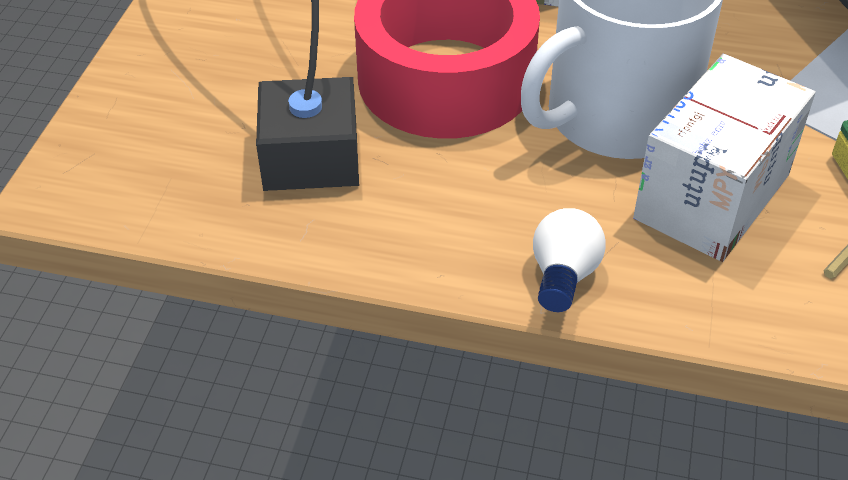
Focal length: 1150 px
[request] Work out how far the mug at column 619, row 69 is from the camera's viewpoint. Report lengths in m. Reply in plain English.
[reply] It's about 0.595 metres away.
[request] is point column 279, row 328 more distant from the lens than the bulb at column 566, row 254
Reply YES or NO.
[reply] YES
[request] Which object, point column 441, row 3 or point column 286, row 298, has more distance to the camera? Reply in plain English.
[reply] Point column 441, row 3, by depth.
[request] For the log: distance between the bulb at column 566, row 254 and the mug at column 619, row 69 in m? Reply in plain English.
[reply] It comes to 0.110 metres.
